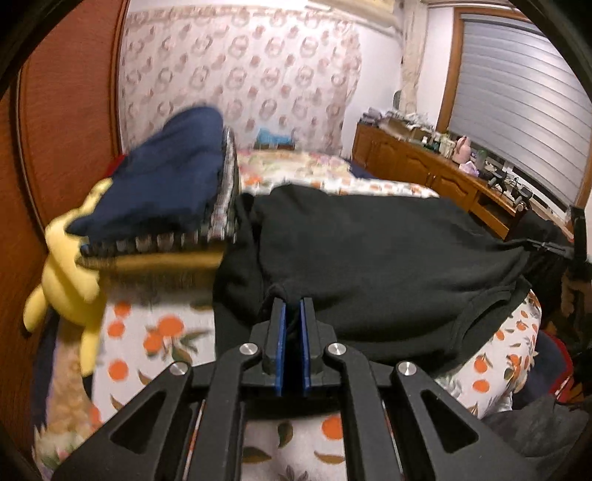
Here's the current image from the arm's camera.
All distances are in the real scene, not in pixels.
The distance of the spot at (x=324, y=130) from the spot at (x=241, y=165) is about 1243 millimeters.
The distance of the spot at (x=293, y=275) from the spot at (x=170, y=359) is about 131 millimeters.
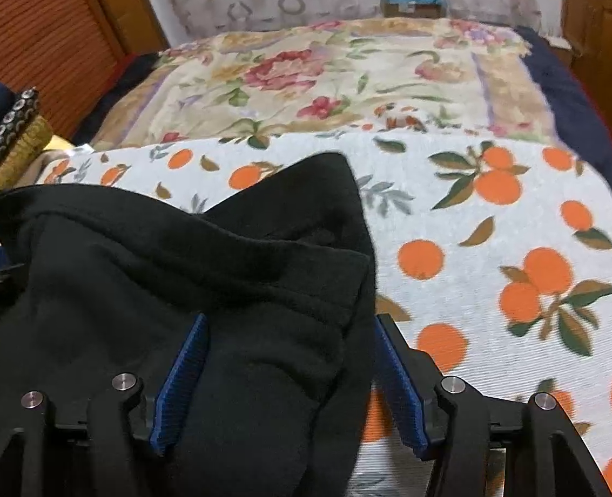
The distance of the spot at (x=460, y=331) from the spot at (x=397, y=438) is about 48 millimeters.
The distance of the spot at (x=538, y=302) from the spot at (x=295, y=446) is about 111 millimeters.
